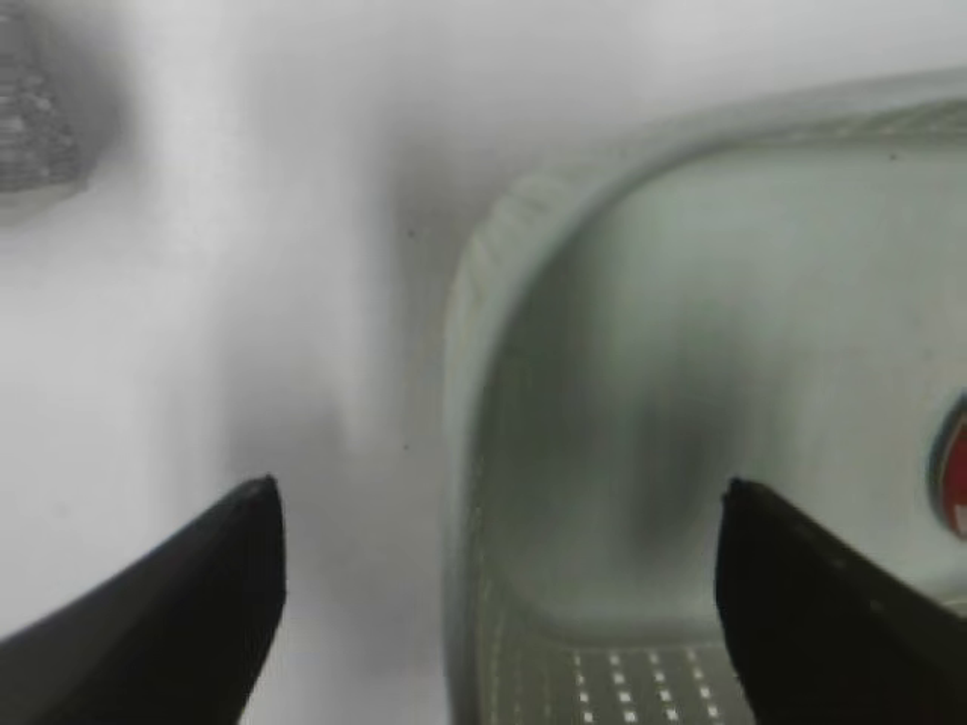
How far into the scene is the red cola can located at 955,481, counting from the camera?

Approx. 192 mm.

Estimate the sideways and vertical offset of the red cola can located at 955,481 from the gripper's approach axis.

Right by 118 mm, down by 30 mm.

